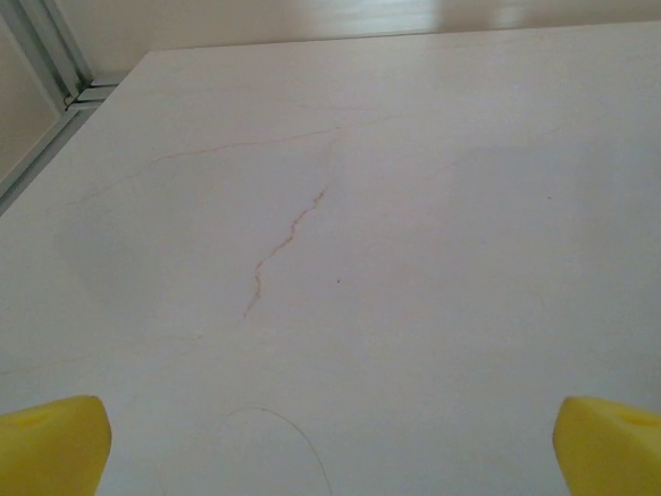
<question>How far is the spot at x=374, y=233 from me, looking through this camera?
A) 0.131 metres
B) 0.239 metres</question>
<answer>B)</answer>
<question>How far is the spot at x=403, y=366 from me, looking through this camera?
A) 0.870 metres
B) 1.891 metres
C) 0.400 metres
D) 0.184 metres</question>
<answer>D)</answer>
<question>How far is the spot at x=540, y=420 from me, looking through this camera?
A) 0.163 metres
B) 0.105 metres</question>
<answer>A)</answer>
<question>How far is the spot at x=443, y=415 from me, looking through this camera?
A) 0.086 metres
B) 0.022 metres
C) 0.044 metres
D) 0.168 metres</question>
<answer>D)</answer>
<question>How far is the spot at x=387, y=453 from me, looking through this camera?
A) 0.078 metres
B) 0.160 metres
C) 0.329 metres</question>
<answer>B)</answer>
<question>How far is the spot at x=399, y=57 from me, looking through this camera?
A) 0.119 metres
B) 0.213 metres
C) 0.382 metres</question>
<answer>C)</answer>
